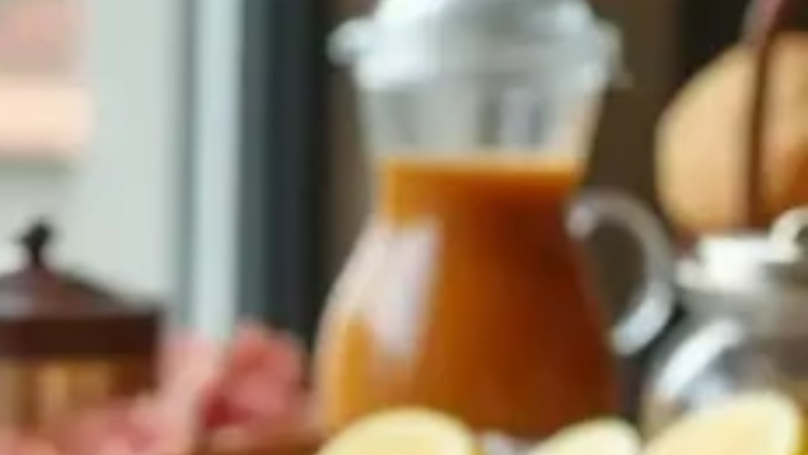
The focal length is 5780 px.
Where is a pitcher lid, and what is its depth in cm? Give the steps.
Position in the image: (480, 15)
Edge pixels: (334, 33), (617, 29)
Span in pixels = sqrt((617 - 334)^2 + (33 - 29)^2) = 283 px
Actual span ≈ 11.1 cm
Distance from the camera = focal length * actual span / span in pixels = 5780 * 11.1 / 283 = 226.7 cm
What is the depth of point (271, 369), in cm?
241.1
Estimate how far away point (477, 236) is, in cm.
223.0
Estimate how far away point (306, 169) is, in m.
2.913
